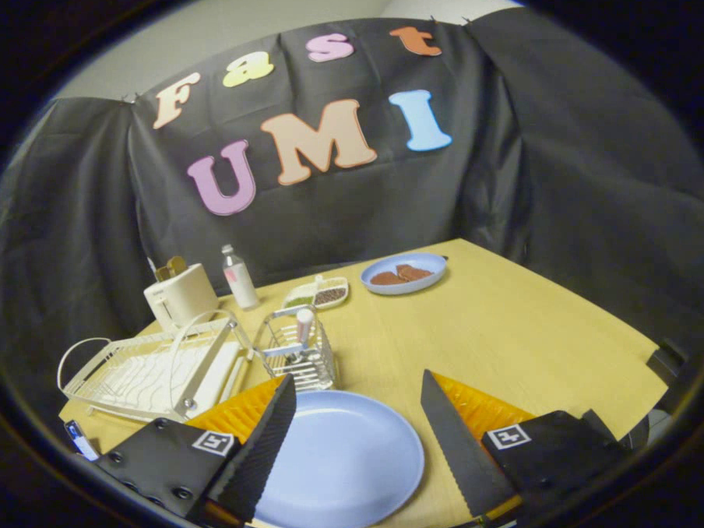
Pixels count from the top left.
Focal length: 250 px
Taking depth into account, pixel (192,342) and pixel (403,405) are 53.1 cm apart.
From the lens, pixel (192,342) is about 51.2 cm away.
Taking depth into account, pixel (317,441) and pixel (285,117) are 108.2 cm apart.
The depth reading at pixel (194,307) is 55.9 cm.
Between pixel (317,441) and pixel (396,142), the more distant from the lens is pixel (396,142).
